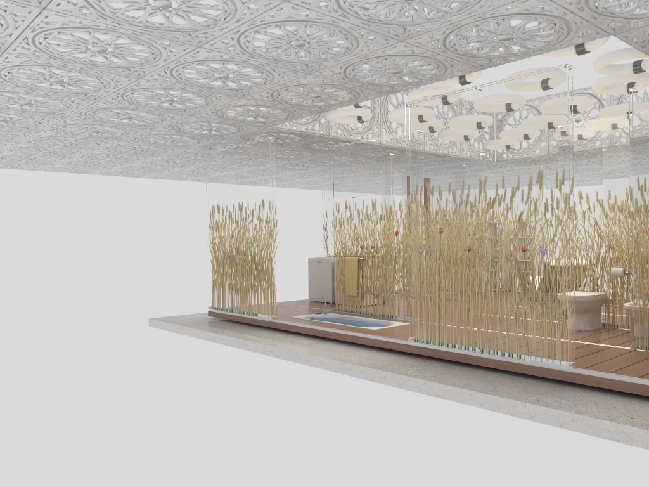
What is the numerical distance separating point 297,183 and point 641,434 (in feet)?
43.6

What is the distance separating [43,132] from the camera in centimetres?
849

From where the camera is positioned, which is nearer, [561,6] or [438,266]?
[561,6]

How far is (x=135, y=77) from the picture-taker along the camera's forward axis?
5.70 metres

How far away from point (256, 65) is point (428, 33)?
5.52 ft

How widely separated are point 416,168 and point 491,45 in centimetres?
155

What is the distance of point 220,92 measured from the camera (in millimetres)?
6319

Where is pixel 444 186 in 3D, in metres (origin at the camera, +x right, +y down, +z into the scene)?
(1.23, -0.58, 5.77)

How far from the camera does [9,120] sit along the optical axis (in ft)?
25.2

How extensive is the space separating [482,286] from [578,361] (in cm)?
107

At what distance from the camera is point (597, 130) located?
705 cm

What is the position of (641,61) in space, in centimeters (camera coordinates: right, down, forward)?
(356, -205, 632)

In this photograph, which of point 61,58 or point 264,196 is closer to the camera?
point 61,58

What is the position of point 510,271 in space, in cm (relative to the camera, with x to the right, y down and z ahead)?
(173, 26, 522)

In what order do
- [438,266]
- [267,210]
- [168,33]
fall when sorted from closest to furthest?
[168,33], [438,266], [267,210]

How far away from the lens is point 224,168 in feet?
29.3

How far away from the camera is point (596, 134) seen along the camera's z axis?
706 centimetres

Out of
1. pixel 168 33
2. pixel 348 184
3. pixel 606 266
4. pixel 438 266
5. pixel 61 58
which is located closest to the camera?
pixel 168 33

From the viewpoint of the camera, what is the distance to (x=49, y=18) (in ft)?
13.7

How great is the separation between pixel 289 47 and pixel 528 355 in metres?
3.47

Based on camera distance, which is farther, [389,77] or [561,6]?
[389,77]

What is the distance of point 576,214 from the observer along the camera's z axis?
7260 millimetres

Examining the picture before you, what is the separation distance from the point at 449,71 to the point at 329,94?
1.48m
